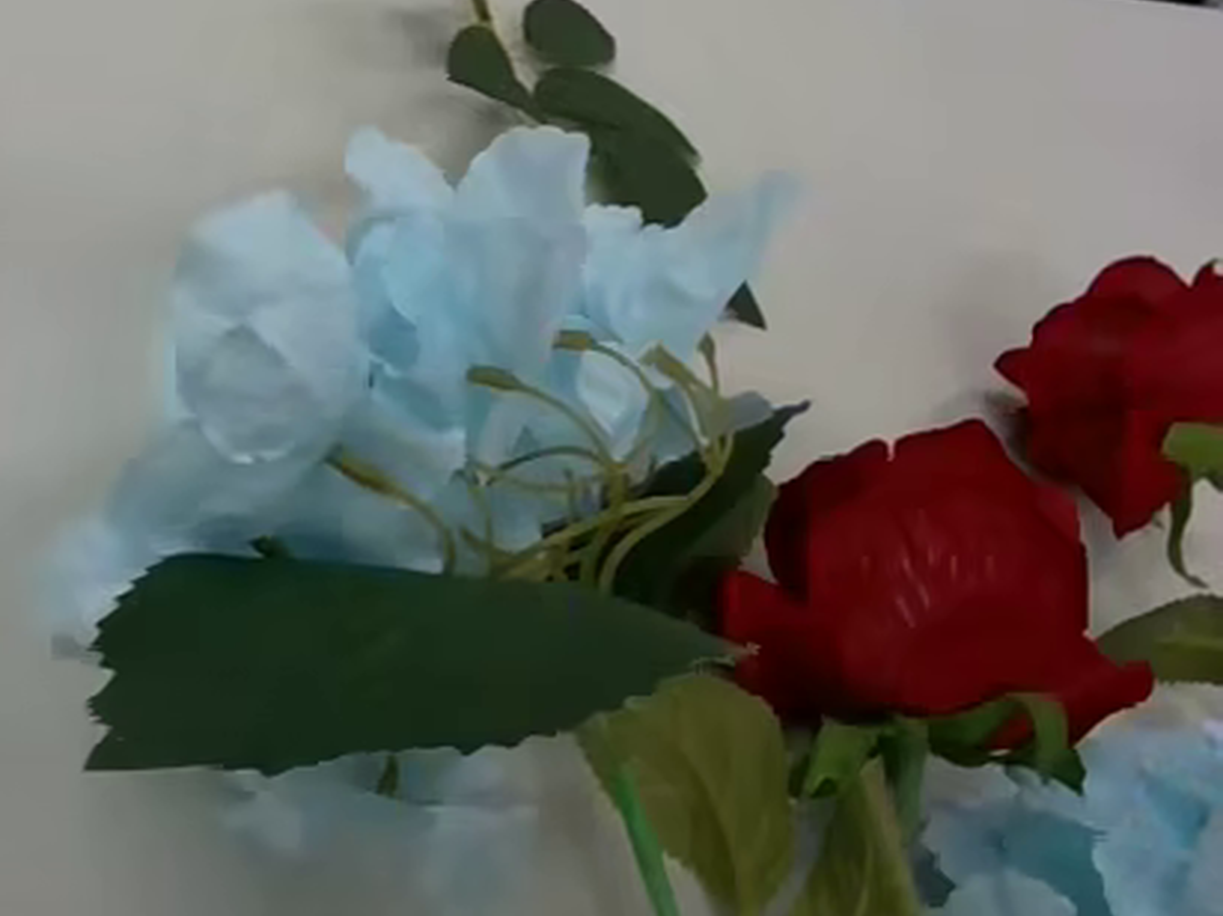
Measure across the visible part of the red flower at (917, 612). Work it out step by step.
Real size ≈ 7.5 cm
Edge pixels: (749, 688), (1081, 540)
Size in pixels = √((1081 - 749)² + (688 - 540)²) = 363 px
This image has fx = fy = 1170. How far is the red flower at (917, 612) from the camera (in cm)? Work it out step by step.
Distance = focal length × real size / size in pixels = 1170 × 7.5 / 363 = 24.2 cm
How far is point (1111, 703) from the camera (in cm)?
23.4
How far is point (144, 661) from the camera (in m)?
0.150
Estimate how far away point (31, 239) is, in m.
0.259
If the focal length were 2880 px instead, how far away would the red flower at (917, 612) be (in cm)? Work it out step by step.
Distance = focal length × real size / size in pixels = 2880 × 7.5 / 363 = 59.5 cm
